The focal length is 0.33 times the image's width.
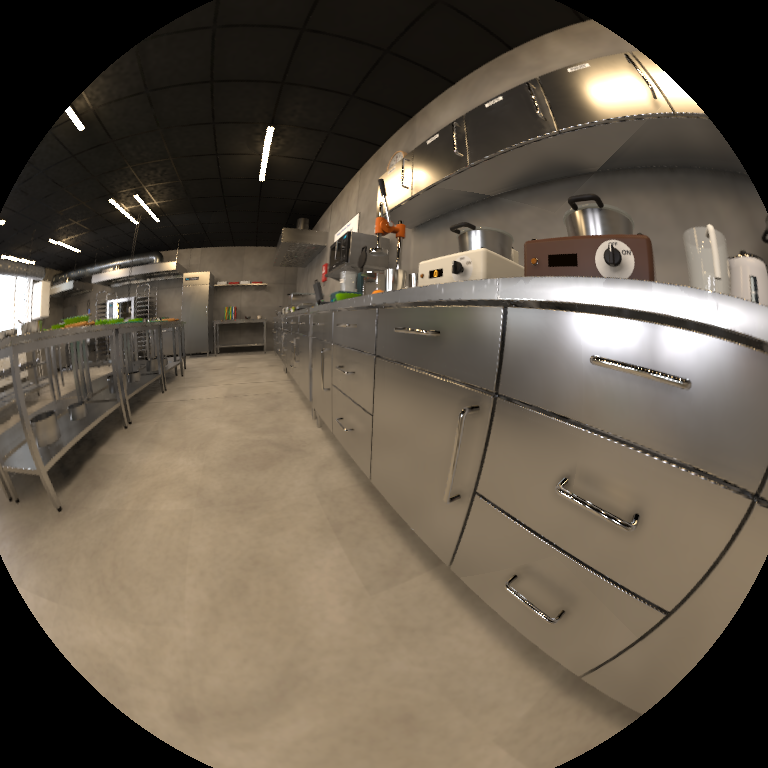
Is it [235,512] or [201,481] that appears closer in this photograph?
[235,512]

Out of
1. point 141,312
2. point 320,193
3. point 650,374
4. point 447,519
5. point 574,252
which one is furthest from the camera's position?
point 141,312

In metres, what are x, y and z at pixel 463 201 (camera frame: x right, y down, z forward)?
(0.449, -1.030, 1.122)

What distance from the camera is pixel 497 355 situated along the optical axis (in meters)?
0.43

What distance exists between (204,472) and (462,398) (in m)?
1.37

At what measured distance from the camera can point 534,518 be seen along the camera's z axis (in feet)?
1.16

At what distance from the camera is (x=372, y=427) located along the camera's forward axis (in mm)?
933

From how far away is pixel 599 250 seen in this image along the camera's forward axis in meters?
0.26

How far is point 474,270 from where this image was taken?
20.31 inches

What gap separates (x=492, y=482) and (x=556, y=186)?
1219 mm

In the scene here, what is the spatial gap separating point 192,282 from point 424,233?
18.321 ft

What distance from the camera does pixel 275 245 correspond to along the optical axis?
5514 millimetres

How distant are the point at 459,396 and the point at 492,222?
109.0 centimetres

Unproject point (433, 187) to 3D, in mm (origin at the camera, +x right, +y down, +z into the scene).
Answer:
(256, -1015, 1016)

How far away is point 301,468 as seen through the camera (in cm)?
129.4

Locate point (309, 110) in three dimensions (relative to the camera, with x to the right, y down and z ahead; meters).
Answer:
(-0.670, -2.458, 1.236)

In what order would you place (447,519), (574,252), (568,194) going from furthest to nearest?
1. (568,194)
2. (447,519)
3. (574,252)

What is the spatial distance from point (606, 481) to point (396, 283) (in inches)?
31.59

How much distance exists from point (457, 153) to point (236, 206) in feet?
13.46

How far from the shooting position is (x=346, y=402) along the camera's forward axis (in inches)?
45.44

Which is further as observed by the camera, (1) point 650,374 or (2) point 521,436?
(2) point 521,436

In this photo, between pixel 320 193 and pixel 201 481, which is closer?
pixel 201 481

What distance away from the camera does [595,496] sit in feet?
0.85
